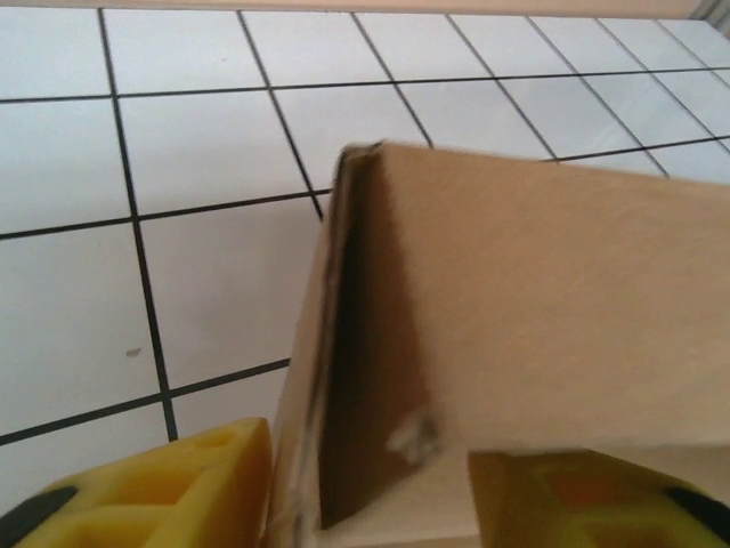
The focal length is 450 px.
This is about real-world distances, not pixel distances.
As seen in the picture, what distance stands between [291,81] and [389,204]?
30.4 cm

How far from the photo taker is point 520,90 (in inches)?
15.38

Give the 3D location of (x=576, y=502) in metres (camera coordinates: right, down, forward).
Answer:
(0.030, 0.032, 0.063)

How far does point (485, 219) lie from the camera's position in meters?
0.062

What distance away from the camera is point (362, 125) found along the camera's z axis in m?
0.320

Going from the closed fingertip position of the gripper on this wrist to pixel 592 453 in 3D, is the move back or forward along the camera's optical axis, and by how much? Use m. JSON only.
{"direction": "back", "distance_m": 0.020}

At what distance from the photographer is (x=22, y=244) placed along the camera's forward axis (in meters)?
0.218

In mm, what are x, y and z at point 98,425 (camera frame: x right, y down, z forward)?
(-109, 61, 184)

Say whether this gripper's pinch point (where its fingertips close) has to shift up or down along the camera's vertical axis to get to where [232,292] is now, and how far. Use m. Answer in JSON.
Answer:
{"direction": "up", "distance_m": 0.026}

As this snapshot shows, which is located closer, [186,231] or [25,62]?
[186,231]

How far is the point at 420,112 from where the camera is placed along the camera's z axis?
342 mm

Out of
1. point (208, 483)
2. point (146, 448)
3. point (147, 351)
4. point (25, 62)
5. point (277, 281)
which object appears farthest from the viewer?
point (25, 62)

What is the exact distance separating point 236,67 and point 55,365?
23.3cm

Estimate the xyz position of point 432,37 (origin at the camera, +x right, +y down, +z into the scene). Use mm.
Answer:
(63, -217, 406)

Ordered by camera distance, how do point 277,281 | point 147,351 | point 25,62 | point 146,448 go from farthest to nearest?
point 25,62, point 277,281, point 147,351, point 146,448

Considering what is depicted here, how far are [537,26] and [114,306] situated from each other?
18.74 inches

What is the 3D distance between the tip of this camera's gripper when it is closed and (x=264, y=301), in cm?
14.7

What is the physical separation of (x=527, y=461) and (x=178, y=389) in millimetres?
168

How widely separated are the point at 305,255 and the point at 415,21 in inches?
11.37

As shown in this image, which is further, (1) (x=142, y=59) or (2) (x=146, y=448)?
(1) (x=142, y=59)

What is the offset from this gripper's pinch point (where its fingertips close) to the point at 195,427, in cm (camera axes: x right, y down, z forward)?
(-7.3, 3.0, 9.8)

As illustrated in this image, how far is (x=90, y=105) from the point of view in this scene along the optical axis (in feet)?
0.901

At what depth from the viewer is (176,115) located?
0.286m

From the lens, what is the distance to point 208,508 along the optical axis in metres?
0.061

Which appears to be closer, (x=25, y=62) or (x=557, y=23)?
(x=25, y=62)

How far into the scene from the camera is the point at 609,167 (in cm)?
35.8

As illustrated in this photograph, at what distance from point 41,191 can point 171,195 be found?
6.4cm
